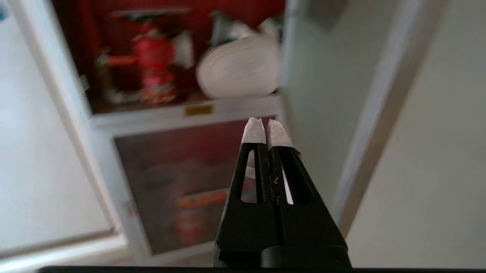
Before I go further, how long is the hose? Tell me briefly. 26.3cm or so.
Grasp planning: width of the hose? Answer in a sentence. I'd put it at 18.0cm.
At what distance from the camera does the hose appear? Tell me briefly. About 79.7cm from the camera.
